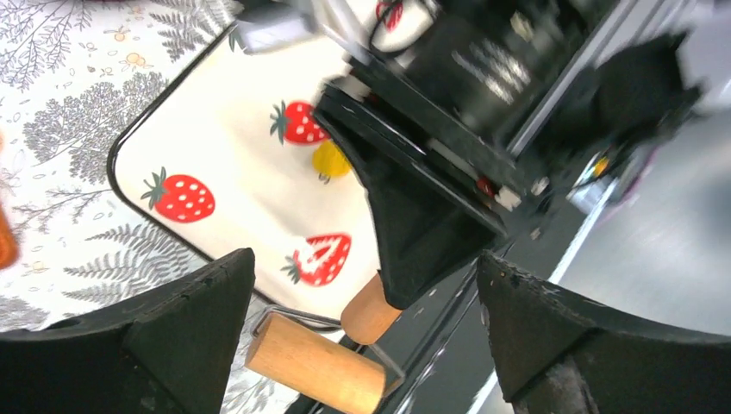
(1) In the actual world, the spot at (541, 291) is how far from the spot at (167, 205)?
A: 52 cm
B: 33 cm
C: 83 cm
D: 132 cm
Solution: B
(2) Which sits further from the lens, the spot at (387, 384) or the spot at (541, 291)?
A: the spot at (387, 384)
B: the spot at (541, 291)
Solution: A
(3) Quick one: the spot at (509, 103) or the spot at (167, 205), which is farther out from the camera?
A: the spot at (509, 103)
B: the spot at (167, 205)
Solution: B
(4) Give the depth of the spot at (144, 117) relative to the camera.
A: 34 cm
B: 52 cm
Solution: A
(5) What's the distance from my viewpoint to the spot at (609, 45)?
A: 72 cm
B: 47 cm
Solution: B
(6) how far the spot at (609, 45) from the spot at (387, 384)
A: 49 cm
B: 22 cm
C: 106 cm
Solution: A
